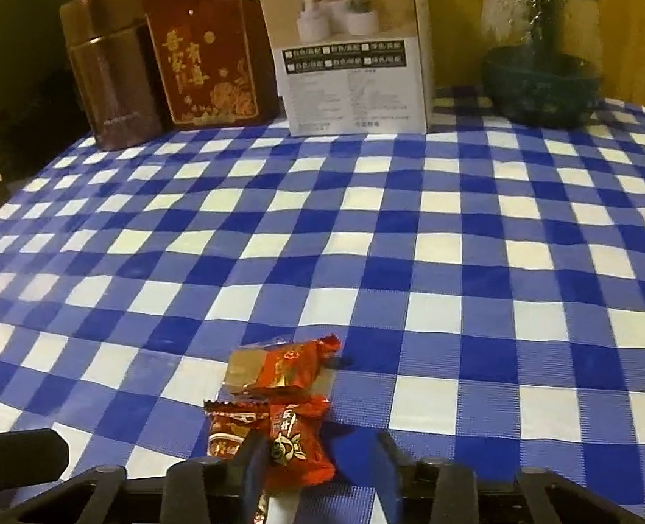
### Between the blue checked tablecloth located at (440, 252) and the black appliance located at (26, 69), what's closest to the camera?
the blue checked tablecloth

### Which one's nearer, the surface at (619, 370) or the surface at (509, 276)?
the surface at (619, 370)

### Estimate how far from the lens the surface at (16, 260) is.
32.4 cm

### Which is closest to the camera between the surface at (297, 31) and the surface at (20, 75)?
the surface at (297, 31)

### Tell me if the surface at (223, 518) is beyond 20 cm from the camera.
no

### Can you measure the blue checked tablecloth located at (440, 252) to the surface at (16, 260)?
33.2 cm

### Please verify whether the lens is less than 70 cm from the surface at (566, 72).
yes

